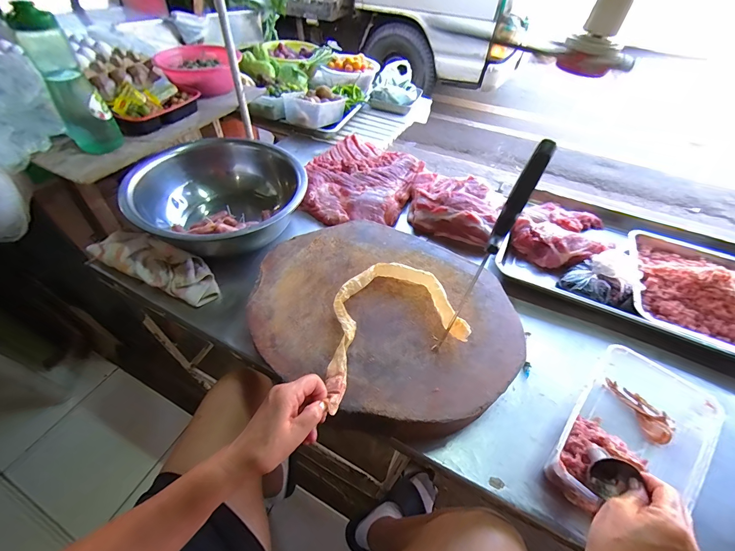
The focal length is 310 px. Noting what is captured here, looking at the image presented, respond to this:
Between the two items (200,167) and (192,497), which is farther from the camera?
(200,167)

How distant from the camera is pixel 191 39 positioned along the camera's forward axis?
1.196 m

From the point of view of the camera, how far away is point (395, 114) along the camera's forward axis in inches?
50.18

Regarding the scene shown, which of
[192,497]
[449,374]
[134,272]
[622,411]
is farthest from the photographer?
[134,272]

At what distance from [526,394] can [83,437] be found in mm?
1396

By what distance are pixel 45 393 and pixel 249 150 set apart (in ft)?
3.737

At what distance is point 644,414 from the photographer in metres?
0.516

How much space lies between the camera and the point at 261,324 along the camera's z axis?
500mm

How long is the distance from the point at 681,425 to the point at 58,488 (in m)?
1.652

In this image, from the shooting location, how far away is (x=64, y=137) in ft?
2.327

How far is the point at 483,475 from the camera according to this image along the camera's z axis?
46.9 cm

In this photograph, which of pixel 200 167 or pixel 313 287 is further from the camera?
pixel 200 167

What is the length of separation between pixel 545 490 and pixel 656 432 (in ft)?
0.693

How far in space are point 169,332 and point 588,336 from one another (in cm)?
135.2

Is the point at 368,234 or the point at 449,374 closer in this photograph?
the point at 449,374

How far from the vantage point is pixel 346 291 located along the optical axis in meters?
0.530

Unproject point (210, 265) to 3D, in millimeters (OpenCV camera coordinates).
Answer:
(-339, -22, 680)

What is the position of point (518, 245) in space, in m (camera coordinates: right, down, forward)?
(0.363, -0.071, 0.757)

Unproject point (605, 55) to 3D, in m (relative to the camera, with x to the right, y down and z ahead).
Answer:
(0.364, -0.335, 0.481)

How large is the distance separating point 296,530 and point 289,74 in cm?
155.8

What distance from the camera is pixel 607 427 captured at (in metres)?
0.510

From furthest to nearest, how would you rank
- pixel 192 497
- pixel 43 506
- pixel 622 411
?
pixel 43 506 > pixel 622 411 > pixel 192 497

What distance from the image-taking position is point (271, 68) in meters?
1.227
